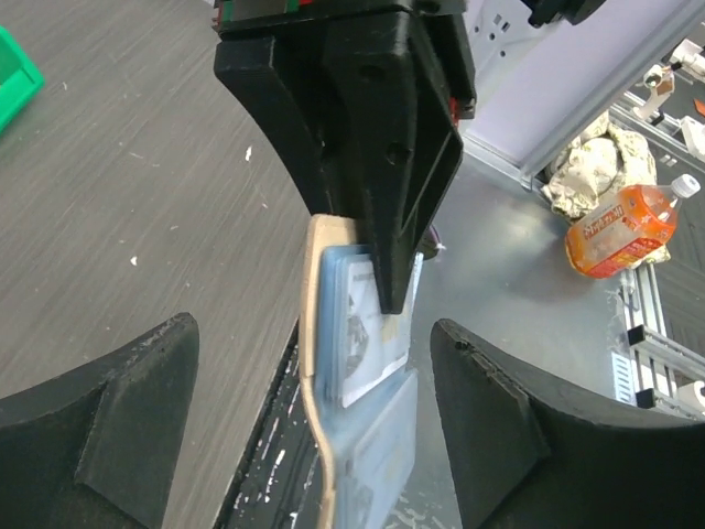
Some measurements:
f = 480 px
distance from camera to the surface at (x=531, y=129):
86.9 centimetres
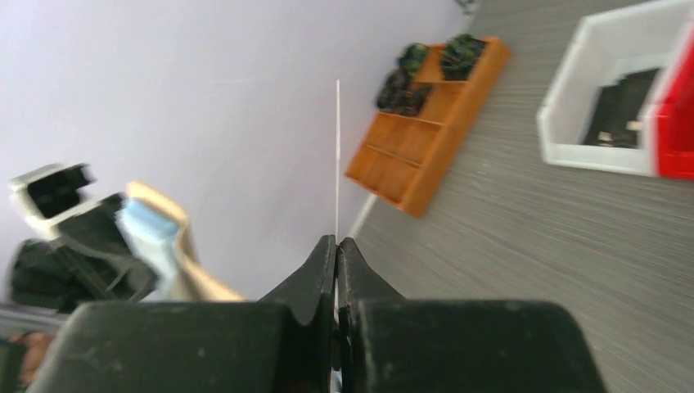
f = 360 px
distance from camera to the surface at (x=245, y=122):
73.1 centimetres
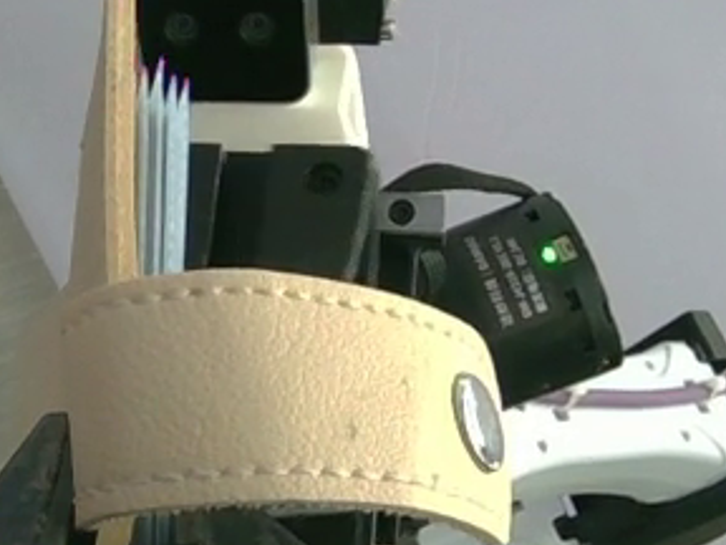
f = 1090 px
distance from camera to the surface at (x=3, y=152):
92.6 centimetres
